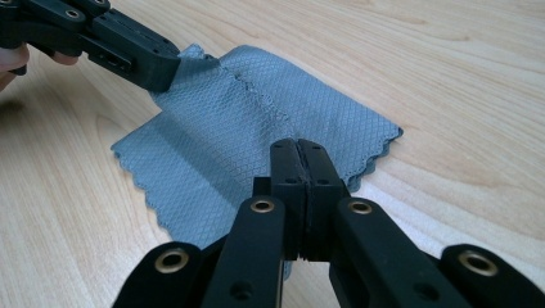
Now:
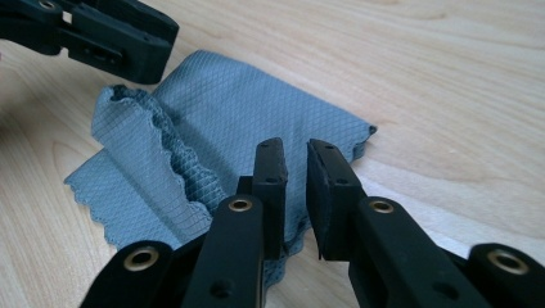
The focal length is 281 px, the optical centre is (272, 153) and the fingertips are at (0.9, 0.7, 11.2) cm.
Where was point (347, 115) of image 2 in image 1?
[378, 115]
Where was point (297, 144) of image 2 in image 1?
[332, 133]
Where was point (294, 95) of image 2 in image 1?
[330, 93]
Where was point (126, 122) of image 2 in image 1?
[177, 99]
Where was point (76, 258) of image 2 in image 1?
[116, 218]
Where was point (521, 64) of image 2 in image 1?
[536, 88]
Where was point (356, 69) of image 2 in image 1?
[383, 78]
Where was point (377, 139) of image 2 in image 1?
[401, 140]
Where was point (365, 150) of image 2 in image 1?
[389, 150]
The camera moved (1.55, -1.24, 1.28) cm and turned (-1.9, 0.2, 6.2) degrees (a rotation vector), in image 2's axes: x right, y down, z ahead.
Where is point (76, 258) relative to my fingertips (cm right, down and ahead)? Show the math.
Match in image 1: (116, 218)
Lens distortion: small
Without the rotation = (116, 218) rotated by (1.9, -0.2, -6.2) degrees = (123, 225)
Shift in x = 123 − 76 = 47 px
Pixels from centre = 123 − 272 = -149 px
Depth = (focal length × move right − pixels from centre × move ahead) / shift = (281 × 1.55 − (-149) × 1.28) / 47 = (435.55 − (-190.72)) / 47 = 626.27 / 47 = 13.3 cm
Right of the camera = (x − centre x) × depth / focal length = (76 − 272) × 13.3 / 281 = -9.3 cm
Down from the camera = (y − centre y) × depth / focal length = (258 − 153) × 13.3 / 281 = 5.0 cm
Offset = (right, down, depth) − fingertips = (-9.3, 5.0, 13.3) − (0.9, 0.7, 11.2) = (-10.2, 4.3, 2.1) cm
Between the fingers? no
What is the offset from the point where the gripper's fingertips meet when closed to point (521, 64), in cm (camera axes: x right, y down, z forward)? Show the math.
Match in image 1: (536, 88)
Lens distortion: small
Without the rotation = (536, 88) rotated by (1.9, -0.2, -6.2) degrees = (528, 50)
Shift in y = 50 − 64 = -14 px
Pixels from centre = 50 − 153 = -103 px
Depth = (focal length × move down − pixels from centre × move ahead) / shift = (281 × (-1.24) − (-103) × 1.28) / (-14) = (-348.44 − (-131.84)) / (-14) = -216.6 / (-14) = 15.5 cm
Right of the camera ≈ 13.9 cm
Down from the camera ≈ -4.9 cm
Offset = (right, down, depth) − fingertips = (13.9, -4.9, 15.5) − (0.9, 0.7, 11.2) = (13.0, -5.6, 4.3) cm
Between the fingers? no
